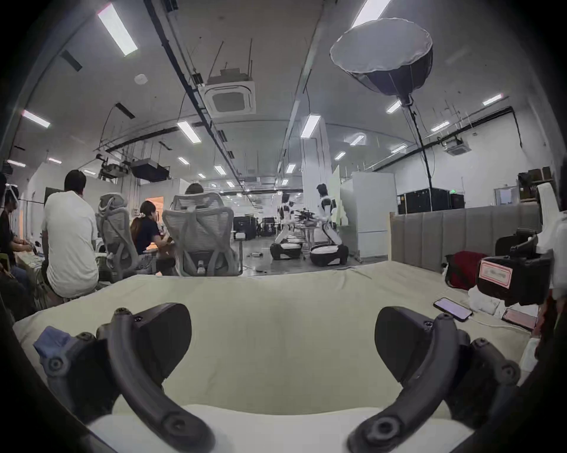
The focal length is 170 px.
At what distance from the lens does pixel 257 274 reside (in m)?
2.685

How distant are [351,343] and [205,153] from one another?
7703 millimetres

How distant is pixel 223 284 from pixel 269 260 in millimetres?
2852

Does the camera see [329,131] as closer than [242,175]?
Yes

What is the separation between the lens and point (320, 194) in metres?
3.125

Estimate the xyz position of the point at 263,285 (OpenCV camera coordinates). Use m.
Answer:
(-0.112, 0.312, 0.866)

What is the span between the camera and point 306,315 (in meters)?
0.530

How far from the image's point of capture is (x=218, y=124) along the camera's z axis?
5.332 meters

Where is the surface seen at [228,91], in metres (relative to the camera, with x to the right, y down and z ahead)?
(-0.978, -2.400, 2.237)

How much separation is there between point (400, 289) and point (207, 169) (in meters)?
8.182

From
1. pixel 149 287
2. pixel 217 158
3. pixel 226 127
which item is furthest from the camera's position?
pixel 217 158

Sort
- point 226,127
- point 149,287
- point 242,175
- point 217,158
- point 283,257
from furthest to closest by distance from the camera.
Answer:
1. point 242,175
2. point 217,158
3. point 226,127
4. point 283,257
5. point 149,287

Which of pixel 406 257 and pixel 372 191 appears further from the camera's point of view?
pixel 372 191

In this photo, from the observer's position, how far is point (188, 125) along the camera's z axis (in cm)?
317.2

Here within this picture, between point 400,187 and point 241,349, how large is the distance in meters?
8.189

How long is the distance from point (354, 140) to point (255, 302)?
777.1cm

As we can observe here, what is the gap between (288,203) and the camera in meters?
3.985

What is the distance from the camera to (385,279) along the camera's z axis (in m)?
0.751

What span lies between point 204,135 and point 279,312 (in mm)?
6576

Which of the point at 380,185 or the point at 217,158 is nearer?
the point at 380,185

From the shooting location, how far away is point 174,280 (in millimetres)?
886

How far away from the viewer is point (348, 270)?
1.022 metres

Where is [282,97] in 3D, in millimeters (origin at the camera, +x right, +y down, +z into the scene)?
(-49, -3913, 4086)
